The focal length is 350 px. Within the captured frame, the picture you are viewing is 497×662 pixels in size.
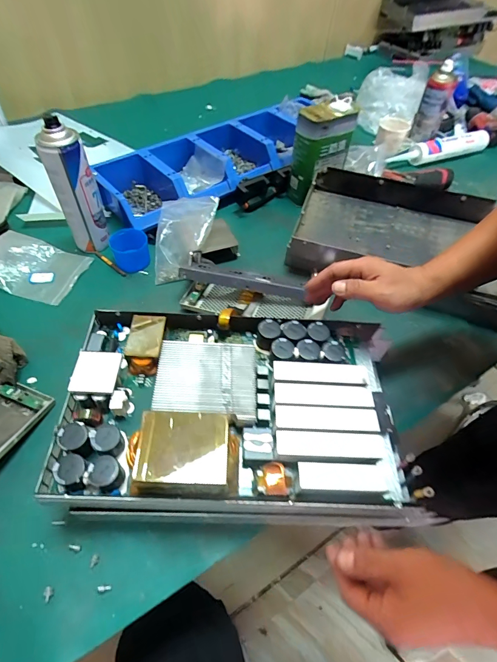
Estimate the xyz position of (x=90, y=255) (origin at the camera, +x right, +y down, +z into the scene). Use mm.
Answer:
(-295, -140, 646)

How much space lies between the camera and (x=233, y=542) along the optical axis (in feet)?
1.247

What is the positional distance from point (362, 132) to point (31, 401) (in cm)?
108.8

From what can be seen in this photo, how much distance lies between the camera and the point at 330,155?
28.61 inches

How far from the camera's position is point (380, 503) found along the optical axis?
0.336 m

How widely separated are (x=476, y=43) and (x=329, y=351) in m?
1.967

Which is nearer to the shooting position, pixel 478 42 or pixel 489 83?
pixel 489 83

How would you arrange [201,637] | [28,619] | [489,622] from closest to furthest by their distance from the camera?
[489,622], [28,619], [201,637]

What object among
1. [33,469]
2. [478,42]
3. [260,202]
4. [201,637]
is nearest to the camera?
[33,469]

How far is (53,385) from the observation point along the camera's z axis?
1.610ft

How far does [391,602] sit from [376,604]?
0.013 m

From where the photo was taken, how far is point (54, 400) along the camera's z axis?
18.18 inches

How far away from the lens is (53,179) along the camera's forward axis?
549mm

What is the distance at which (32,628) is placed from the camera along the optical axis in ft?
1.056

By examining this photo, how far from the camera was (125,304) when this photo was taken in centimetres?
58.9

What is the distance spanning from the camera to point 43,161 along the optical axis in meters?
0.525

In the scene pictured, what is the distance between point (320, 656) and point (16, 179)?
1.382 metres

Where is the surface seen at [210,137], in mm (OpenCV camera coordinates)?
(-89, -455, 828)

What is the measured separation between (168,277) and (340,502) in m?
0.450

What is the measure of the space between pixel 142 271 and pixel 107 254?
94mm

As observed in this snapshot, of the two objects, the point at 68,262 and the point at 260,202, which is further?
the point at 260,202

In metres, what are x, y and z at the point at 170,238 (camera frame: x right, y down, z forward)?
(-0.140, -0.165, 0.627)

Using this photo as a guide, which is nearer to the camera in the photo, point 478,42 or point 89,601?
point 89,601
